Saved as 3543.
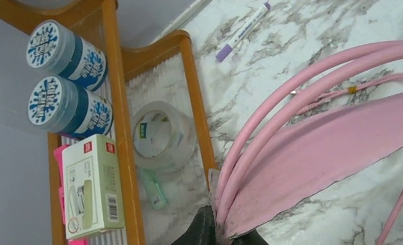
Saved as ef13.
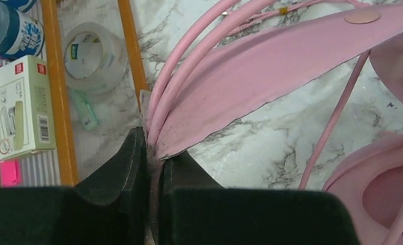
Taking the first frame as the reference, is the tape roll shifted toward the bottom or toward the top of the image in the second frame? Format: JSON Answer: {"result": "toward the top"}
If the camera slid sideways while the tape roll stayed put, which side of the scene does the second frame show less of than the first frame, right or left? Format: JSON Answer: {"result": "left"}
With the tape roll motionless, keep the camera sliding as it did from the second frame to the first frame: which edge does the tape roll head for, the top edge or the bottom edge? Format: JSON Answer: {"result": "the bottom edge"}
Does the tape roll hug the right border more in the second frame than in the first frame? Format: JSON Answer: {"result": "no"}
